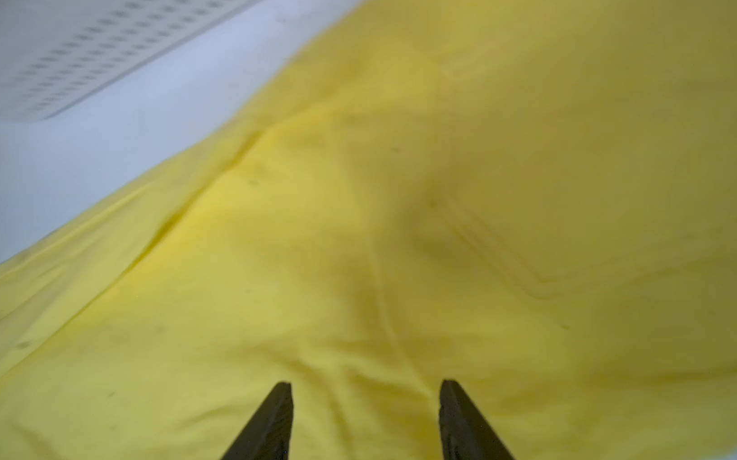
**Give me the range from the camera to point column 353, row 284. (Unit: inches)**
Somewhere near 6.1 in.

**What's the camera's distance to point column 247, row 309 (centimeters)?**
Estimated at 16.6 cm.

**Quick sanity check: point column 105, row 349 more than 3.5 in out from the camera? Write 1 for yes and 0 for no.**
1

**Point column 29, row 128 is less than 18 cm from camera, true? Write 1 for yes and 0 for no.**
0

